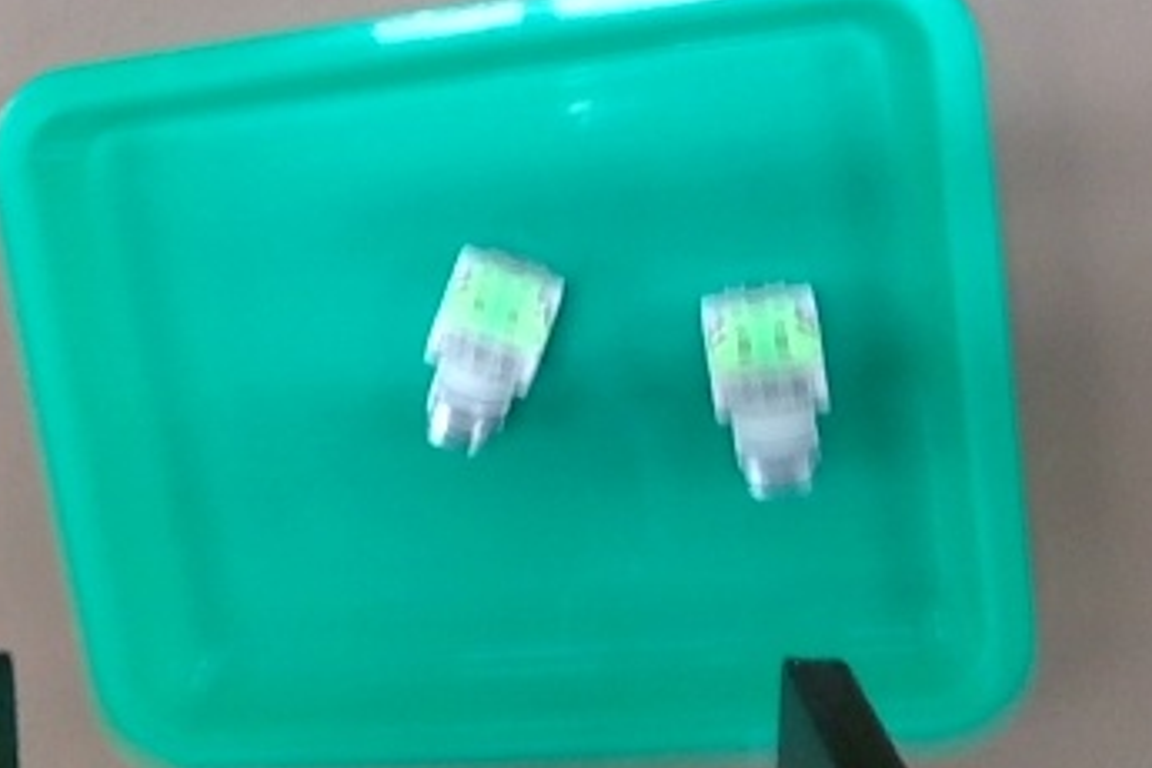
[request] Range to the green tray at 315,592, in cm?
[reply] 49
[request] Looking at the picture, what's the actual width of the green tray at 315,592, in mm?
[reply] 329
